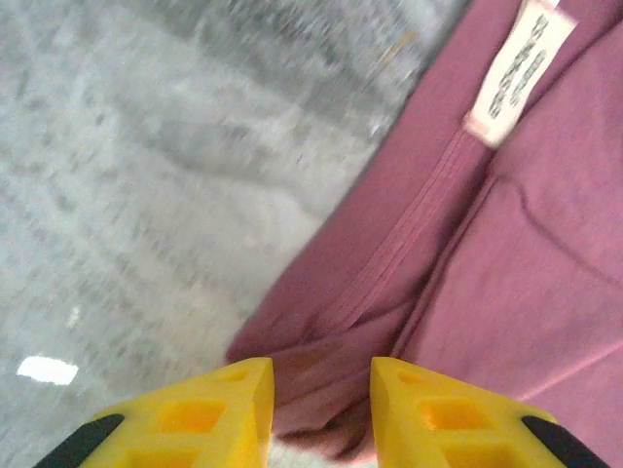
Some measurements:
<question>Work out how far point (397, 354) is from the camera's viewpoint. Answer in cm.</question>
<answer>9.9 cm</answer>
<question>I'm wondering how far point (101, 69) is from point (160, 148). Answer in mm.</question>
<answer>19 mm</answer>
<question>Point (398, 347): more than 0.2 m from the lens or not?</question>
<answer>nope</answer>
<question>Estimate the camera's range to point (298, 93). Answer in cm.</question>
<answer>9.0 cm</answer>
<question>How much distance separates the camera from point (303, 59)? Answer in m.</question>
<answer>0.089 m</answer>
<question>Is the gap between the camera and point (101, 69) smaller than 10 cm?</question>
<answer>yep</answer>
